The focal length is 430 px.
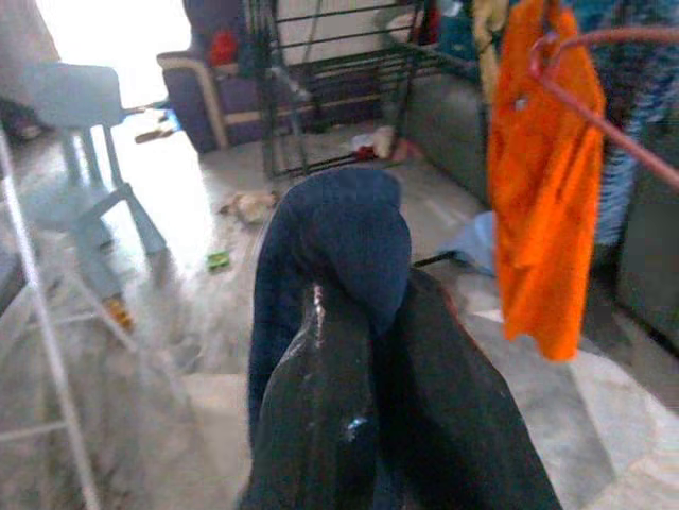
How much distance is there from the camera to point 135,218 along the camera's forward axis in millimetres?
1322

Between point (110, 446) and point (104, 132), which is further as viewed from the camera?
point (104, 132)

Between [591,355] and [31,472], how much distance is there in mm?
1225

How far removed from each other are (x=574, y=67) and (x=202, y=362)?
956 mm

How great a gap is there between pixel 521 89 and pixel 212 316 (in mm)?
915

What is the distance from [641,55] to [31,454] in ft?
4.282

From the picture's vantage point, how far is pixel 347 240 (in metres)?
0.070

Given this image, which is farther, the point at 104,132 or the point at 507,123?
the point at 104,132

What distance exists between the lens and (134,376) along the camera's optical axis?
1.013m

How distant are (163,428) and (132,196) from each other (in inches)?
28.33

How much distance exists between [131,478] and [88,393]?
0.259m

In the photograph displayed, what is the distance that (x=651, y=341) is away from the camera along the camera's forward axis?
0.984 m

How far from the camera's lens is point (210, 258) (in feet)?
4.449

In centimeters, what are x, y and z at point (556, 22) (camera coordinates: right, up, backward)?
(29.8, 32.2, -58.3)

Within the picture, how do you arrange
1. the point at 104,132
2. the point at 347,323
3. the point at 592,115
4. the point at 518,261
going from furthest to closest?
the point at 104,132, the point at 518,261, the point at 592,115, the point at 347,323

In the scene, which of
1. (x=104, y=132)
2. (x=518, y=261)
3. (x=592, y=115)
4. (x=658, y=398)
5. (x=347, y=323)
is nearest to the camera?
(x=347, y=323)

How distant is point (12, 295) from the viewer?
71.3cm

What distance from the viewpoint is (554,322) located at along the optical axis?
722 millimetres

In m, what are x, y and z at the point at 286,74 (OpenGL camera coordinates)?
(-0.147, 0.484, -1.140)

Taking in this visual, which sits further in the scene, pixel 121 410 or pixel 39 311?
pixel 121 410

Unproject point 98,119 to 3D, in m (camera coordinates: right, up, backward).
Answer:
(-0.705, 0.391, -1.220)

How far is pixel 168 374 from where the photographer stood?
1.010 metres

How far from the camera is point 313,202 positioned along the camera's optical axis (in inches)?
3.01
